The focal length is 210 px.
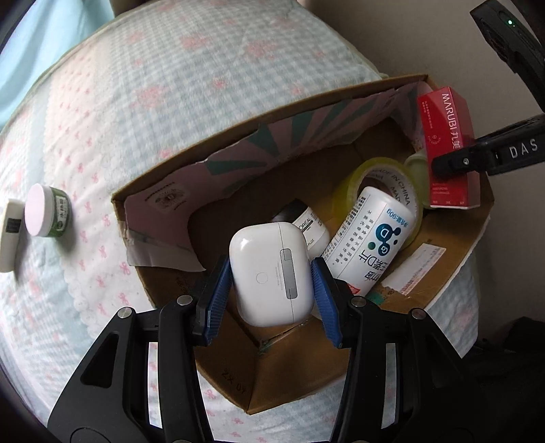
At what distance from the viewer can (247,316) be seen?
103mm

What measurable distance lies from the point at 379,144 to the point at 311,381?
269mm

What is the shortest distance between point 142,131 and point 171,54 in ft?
0.53

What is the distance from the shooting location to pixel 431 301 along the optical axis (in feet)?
0.35

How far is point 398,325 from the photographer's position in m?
0.06

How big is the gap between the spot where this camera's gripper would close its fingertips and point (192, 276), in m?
0.08

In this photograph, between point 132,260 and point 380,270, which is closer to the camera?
point 132,260

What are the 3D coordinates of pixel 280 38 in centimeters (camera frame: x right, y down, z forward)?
(1.5, -29.5, 26.8)

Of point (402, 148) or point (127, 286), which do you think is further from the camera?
point (402, 148)

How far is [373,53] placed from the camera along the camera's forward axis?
0.37 metres

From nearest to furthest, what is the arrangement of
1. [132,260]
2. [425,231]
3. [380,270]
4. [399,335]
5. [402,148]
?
[399,335], [132,260], [380,270], [425,231], [402,148]

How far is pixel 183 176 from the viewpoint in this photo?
13.6 cm

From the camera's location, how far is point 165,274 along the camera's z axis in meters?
0.13

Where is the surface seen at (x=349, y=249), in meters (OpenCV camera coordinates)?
(0.057, 0.029, 0.145)

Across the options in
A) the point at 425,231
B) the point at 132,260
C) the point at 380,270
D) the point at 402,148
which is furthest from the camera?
the point at 402,148

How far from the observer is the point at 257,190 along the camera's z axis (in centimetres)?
22.5

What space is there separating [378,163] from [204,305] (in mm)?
189

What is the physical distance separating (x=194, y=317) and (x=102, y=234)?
231mm

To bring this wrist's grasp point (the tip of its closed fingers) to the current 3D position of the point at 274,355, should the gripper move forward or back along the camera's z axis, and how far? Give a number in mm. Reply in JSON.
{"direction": "forward", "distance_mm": 23}

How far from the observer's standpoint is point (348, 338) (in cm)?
6.2

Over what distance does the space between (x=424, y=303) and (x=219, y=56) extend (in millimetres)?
395

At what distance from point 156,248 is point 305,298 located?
10.5 cm

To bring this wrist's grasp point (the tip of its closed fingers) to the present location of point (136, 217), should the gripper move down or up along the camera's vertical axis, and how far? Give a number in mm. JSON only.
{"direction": "up", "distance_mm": 30}

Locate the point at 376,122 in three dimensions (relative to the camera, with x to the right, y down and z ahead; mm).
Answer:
(132, -111, 223)

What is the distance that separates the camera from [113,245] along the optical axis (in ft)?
0.67

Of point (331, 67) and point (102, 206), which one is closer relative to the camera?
point (102, 206)

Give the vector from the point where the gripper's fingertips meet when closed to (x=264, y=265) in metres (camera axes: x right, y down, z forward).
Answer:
(-0.003, -0.006, -0.024)
